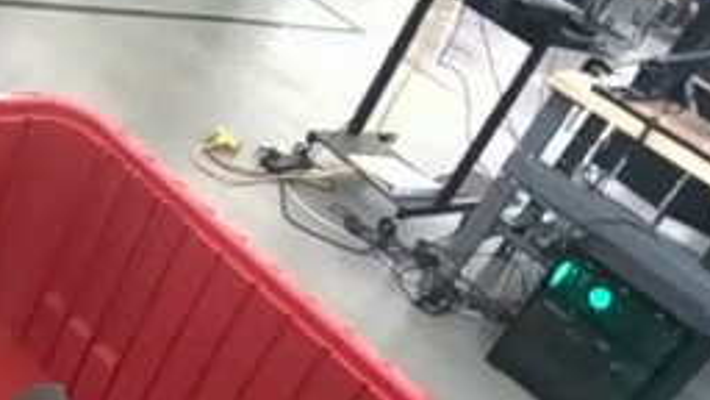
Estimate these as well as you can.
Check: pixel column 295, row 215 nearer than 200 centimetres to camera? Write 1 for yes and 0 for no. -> 0
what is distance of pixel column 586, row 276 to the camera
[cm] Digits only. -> 290.4
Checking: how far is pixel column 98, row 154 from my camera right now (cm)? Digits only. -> 63.1
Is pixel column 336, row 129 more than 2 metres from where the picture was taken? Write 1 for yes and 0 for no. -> 1
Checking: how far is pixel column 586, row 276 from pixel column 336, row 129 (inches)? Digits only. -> 57.4
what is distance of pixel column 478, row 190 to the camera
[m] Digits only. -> 3.707
